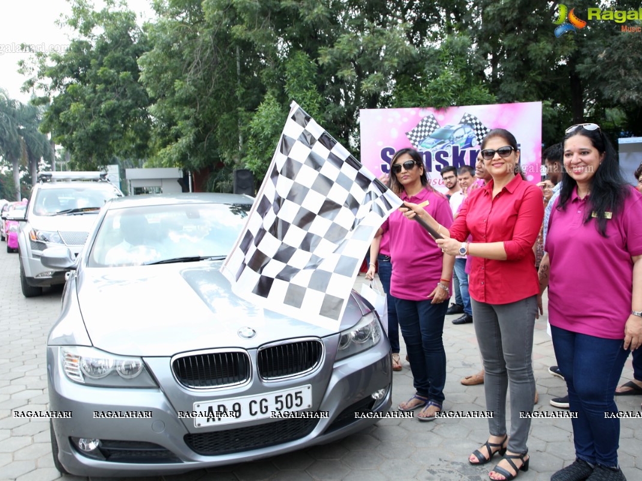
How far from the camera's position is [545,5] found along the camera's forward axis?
10.8 meters

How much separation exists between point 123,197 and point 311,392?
11.2 feet

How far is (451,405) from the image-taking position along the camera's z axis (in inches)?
152

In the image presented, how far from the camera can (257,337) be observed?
2749mm

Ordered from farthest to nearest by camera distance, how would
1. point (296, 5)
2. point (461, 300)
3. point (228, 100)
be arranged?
point (228, 100) → point (296, 5) → point (461, 300)

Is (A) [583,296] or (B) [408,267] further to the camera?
(B) [408,267]

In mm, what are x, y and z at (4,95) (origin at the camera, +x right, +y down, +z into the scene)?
(-32653, -15004, 55542)

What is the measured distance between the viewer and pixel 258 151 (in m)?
11.4

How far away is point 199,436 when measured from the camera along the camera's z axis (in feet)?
8.59

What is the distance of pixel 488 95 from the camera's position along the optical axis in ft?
33.4

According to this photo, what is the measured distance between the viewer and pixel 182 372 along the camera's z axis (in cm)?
263

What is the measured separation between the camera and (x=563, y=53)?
10.4 metres

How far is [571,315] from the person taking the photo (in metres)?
2.56

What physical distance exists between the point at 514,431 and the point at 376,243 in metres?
1.85

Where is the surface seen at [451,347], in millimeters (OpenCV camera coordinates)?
(1329, 1093, 5338)

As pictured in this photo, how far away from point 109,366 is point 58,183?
8.25 metres

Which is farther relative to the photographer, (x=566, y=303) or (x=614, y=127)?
(x=614, y=127)

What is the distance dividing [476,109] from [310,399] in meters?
7.85

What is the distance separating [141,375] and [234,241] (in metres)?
1.74

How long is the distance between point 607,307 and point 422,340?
1.33 m

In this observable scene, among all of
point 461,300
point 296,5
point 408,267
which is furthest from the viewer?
point 296,5

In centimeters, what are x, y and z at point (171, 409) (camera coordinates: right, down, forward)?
(-71, 81, 255)

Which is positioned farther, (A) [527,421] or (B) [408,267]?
(B) [408,267]
